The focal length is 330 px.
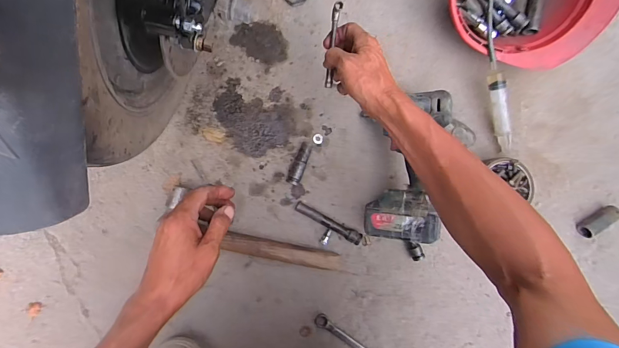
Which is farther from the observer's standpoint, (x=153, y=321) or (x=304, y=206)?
(x=304, y=206)

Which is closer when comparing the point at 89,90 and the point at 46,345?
the point at 89,90

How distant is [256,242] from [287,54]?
13.38 inches

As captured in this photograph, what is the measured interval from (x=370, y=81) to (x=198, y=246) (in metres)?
0.28

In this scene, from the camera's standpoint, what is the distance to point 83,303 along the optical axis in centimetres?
54.2

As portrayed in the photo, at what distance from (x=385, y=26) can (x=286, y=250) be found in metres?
0.46

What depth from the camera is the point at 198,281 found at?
1.188 feet

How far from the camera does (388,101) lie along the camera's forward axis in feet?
1.33

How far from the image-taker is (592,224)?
0.68m

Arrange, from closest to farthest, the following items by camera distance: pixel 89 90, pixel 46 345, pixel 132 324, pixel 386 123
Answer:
pixel 89 90, pixel 132 324, pixel 386 123, pixel 46 345

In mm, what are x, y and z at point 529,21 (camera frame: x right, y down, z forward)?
(390, -271, 599)

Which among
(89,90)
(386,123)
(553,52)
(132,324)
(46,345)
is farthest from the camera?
(553,52)

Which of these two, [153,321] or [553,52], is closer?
[153,321]

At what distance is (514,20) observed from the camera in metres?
0.61

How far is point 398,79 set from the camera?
0.65 meters

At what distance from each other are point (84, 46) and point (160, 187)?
0.37m

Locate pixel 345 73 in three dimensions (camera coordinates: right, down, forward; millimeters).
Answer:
(45, -127, 419)

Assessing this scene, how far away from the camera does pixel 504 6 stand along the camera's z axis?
0.60m

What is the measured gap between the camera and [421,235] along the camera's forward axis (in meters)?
0.51

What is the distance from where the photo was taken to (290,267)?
0.59 meters

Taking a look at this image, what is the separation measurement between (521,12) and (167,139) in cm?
67.8

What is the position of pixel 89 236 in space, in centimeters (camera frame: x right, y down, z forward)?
(-37.1, 10.5, 55.4)

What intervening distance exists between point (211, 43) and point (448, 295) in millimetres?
626
